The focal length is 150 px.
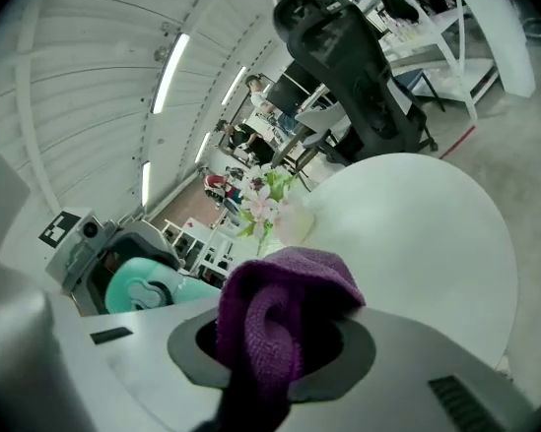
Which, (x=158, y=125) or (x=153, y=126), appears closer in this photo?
(x=153, y=126)

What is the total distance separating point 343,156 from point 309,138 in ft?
0.73

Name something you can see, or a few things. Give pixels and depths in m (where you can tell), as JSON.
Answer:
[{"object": "teal cap", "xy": [145, 283]}, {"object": "purple cloth", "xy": [278, 315], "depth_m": 0.064}]

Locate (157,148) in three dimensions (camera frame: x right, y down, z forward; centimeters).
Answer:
(-269.4, -161.4, 289.9)

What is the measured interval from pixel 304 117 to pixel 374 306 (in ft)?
4.35

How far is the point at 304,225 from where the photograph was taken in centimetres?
31.3

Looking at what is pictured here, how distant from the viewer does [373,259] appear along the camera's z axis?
0.17m

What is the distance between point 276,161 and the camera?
1.67 m

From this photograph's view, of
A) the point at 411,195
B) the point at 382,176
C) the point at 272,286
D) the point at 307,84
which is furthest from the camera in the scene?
the point at 307,84

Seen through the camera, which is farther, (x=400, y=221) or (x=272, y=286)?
(x=400, y=221)

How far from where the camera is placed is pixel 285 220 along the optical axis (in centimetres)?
25.3

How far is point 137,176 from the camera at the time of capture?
9.059ft

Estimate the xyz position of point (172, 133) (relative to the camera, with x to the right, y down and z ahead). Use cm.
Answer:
(-247.5, -209.3, 313.5)

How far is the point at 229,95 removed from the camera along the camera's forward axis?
350.5cm

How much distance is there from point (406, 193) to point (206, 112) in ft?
16.25

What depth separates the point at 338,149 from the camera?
835 mm

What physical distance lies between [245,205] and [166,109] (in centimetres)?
361.4

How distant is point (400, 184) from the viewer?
0.18 metres
